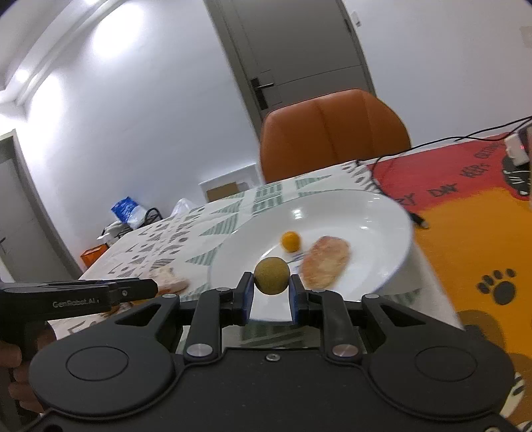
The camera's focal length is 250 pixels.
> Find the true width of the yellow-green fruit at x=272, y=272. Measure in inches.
0.7 inches.
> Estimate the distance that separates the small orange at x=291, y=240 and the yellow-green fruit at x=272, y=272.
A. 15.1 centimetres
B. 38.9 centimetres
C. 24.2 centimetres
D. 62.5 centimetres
A. 15.1 centimetres
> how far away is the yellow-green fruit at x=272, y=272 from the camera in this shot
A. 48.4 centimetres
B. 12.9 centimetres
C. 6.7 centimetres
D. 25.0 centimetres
B. 12.9 centimetres
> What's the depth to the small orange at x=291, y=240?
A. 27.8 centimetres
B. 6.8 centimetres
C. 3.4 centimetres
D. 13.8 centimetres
A. 27.8 centimetres
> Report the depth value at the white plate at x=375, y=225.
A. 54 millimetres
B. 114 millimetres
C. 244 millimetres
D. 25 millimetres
C. 244 millimetres
